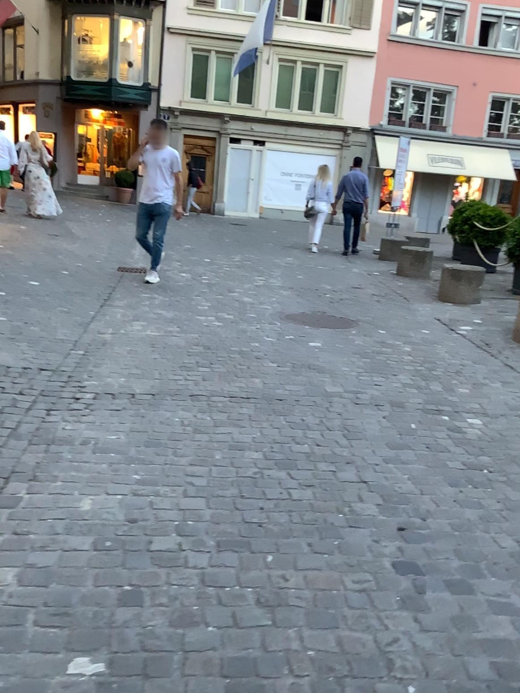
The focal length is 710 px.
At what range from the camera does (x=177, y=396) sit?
398cm

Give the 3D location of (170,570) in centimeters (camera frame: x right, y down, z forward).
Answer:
(-28, 71, 222)

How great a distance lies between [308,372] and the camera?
465cm

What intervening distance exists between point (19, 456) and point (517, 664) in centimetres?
210

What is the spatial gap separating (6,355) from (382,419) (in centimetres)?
236

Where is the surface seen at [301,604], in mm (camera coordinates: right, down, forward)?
(124, 768, 2087)

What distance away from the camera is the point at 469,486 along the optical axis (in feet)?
10.1

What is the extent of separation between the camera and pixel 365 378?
15.2ft

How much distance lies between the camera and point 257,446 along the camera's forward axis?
332 centimetres

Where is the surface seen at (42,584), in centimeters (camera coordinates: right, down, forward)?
(-65, 71, 210)

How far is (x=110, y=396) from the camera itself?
3.91 meters

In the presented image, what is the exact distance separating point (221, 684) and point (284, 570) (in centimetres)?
58

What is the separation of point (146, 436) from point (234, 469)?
0.55 meters

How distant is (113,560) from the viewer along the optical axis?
88.5 inches

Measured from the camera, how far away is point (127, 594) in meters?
2.07

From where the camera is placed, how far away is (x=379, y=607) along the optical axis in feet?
6.89

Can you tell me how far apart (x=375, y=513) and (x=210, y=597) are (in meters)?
0.88
